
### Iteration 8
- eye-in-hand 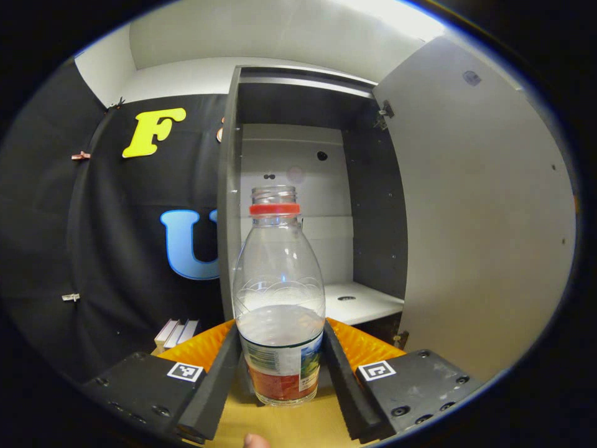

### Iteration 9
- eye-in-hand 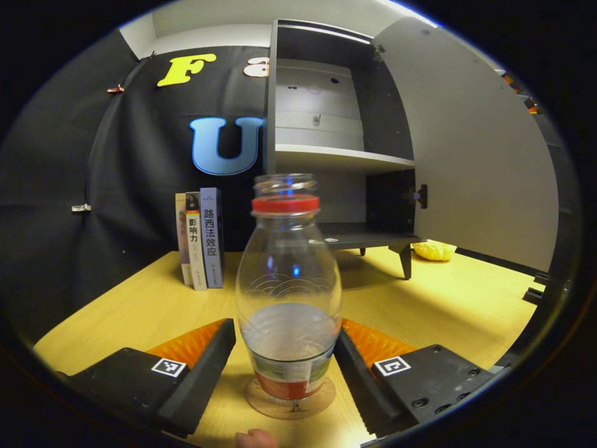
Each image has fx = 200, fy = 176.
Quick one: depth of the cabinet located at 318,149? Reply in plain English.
Looks like 0.348 meters.

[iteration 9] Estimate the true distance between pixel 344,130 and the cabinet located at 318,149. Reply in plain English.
That's roughly 0.392 meters.

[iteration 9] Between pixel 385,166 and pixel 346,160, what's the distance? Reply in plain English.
Approximately 0.114 meters.

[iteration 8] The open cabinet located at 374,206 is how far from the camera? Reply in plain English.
Close to 0.499 meters.

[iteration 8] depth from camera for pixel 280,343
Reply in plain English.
Approximately 0.088 meters.

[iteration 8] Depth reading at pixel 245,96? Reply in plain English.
The depth is 0.397 meters.

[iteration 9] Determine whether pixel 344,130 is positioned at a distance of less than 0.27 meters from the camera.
no

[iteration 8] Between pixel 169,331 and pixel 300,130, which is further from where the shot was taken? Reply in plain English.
Pixel 300,130 lies farther out.

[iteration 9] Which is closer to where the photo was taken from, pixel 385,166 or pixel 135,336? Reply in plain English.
Pixel 135,336 is nearer.

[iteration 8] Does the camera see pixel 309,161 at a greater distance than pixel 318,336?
yes

